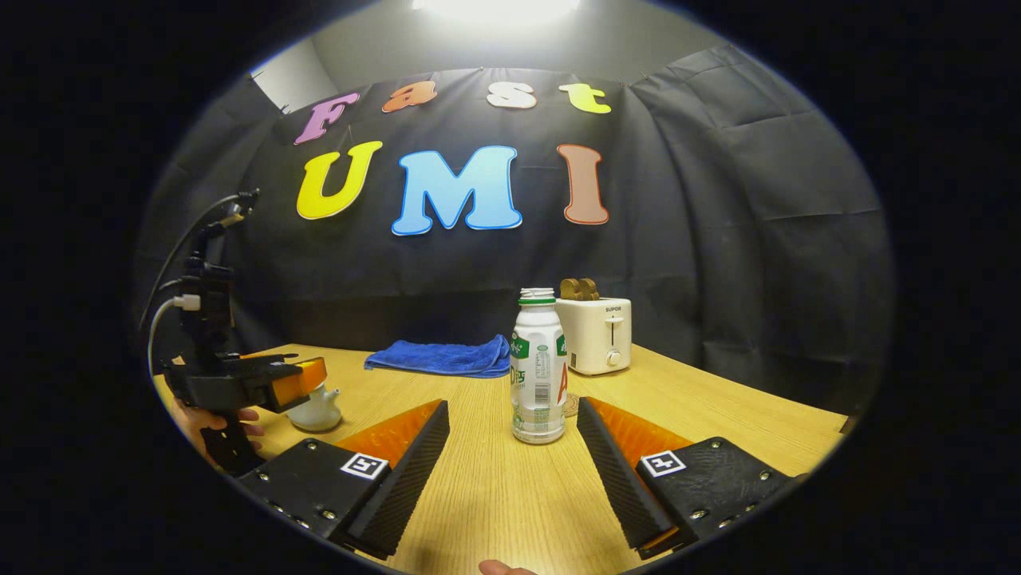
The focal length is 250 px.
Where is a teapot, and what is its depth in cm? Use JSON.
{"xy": [314, 412], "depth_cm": 20.3}
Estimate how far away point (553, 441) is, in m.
0.24
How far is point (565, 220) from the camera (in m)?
0.67
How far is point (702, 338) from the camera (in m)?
0.55
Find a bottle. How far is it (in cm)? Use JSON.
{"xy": [538, 375], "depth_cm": 23.5}
